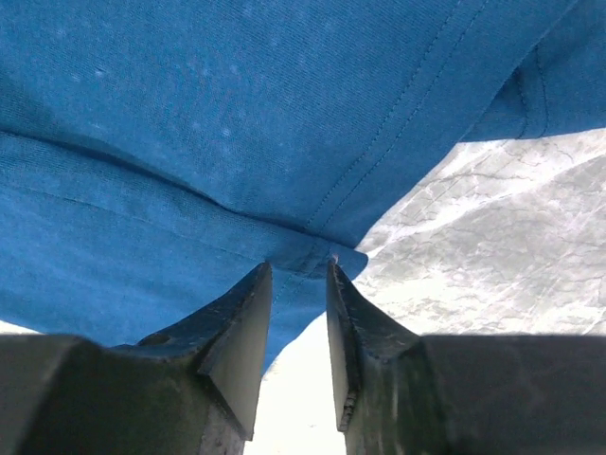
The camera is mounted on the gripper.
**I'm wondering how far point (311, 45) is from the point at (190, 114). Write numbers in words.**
Five centimetres

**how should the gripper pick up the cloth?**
pinch it gently by a folded edge and lift slowly.

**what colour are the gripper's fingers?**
black or very dark grey

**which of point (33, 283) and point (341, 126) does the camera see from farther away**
Point (33, 283)

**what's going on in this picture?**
a dark gripper is reaching down over some blue fabric with stitched edges, lying on a pale mottled surface.

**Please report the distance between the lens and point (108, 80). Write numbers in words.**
Twelve centimetres

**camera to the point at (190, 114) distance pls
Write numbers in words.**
Twelve centimetres

